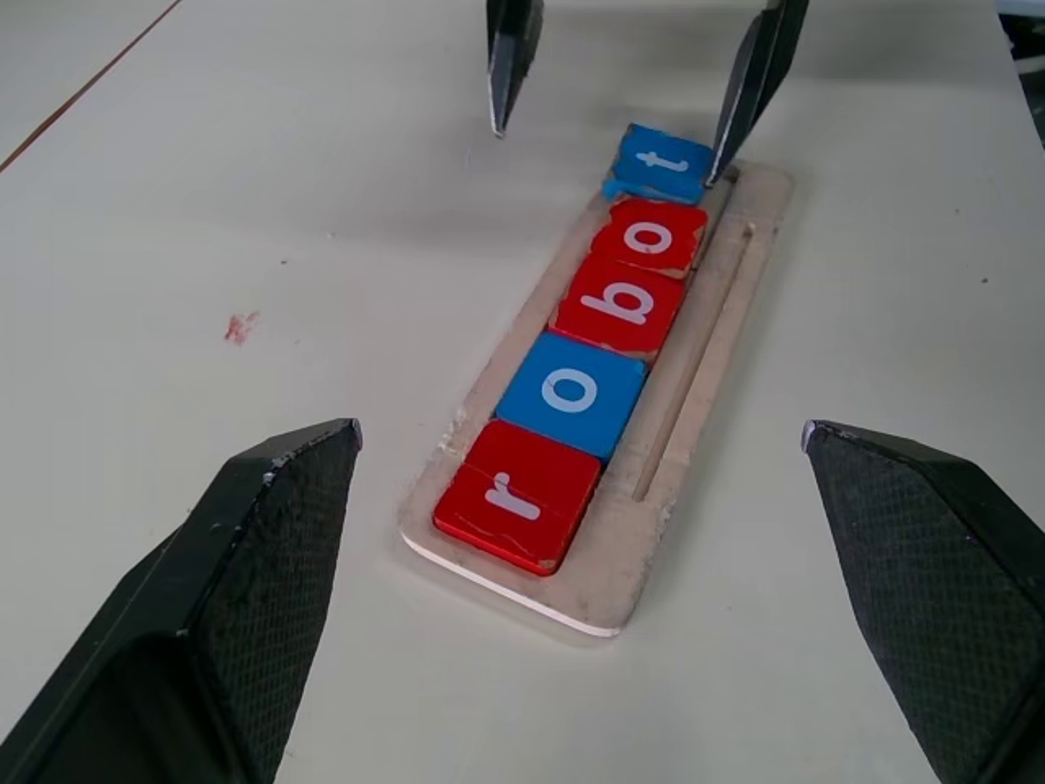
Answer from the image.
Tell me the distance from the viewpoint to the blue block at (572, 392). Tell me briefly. The distance from the camera to the blue block at (572, 392) is 0.167 m.
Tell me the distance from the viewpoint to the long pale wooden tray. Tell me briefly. The distance from the camera to the long pale wooden tray is 0.143 m.
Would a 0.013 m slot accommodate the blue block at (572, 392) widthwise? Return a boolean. False
